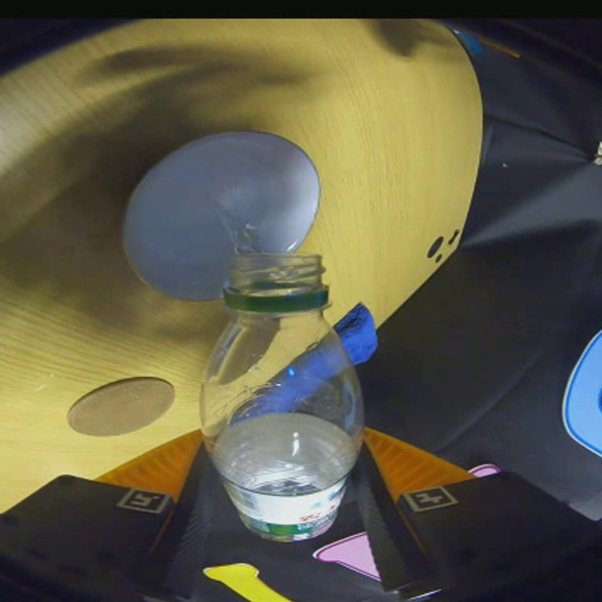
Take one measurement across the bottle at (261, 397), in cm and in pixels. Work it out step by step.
Actual size: about 6.2 cm
Edges: (201, 397), (361, 397)
Apparent size = 361 - 201 = 160 px
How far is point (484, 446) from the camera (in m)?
0.315
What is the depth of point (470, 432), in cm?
34.1
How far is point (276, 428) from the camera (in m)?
0.097
